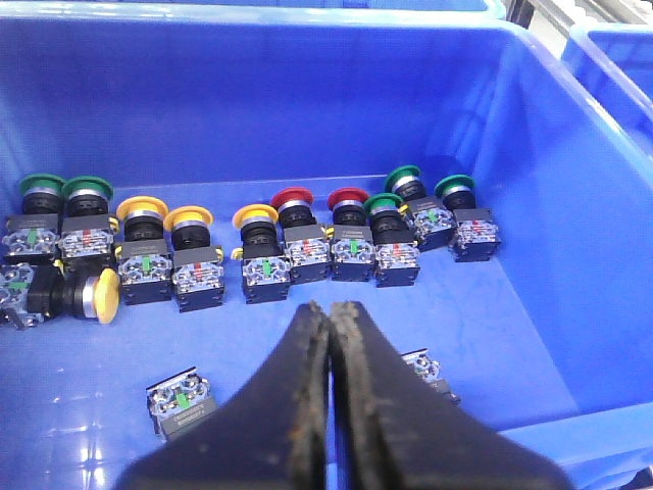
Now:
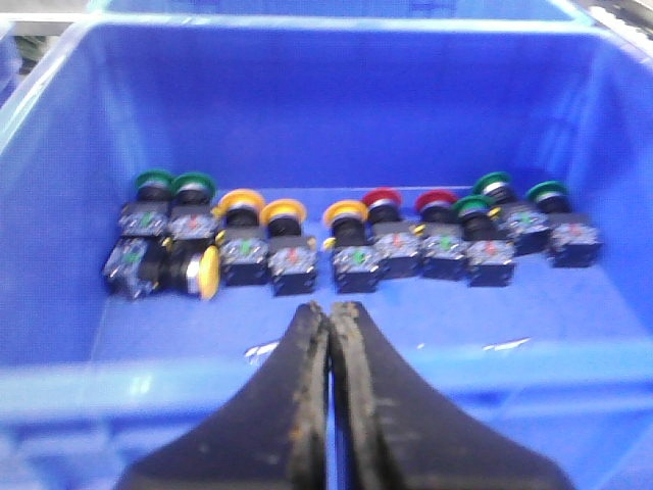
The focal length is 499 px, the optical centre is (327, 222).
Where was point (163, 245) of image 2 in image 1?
[55, 265]
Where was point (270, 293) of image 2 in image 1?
[177, 308]
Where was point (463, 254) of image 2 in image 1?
[372, 259]
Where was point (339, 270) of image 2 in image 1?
[248, 282]
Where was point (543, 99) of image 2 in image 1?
[453, 93]
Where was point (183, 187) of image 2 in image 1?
[75, 192]
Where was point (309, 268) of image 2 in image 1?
[216, 284]
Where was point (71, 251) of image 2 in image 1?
out of view
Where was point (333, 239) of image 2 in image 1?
[241, 249]
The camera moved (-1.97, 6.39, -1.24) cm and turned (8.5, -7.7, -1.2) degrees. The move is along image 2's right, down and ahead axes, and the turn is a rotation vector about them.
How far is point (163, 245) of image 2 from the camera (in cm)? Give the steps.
Match in image 1: (55, 265)
Lens distortion: small
Corrected for the turn = (55, 265) rotated by (-8.5, 7.7, 1.2) degrees = (130, 331)
Disparity in y = 331 - 245 = 86 px
Pixels from centre = 331 - 222 = 109 px
Depth = (focal length * move down - pixels from centre * move ahead) / disparity = (499 * 6.39 - 109 * (-1.24)) / 86 = (3188.61 - (-135.16)) / 86 = 3323.77 / 86 = 38.6 cm
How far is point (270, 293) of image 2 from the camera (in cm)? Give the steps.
Match in image 1: (177, 308)
Lens distortion: small
Corrected for the turn = (177, 308) rotated by (-8.5, 7.7, 1.2) degrees = (241, 380)
Disparity in y = 380 - 293 = 87 px
Pixels from centre = 380 - 222 = 158 px
Depth = (focal length * move down - pixels from centre * move ahead) / disparity = (499 * 6.39 - 158 * (-1.24)) / 87 = (3188.61 - (-195.92)) / 87 = 3384.53 / 87 = 38.9 cm
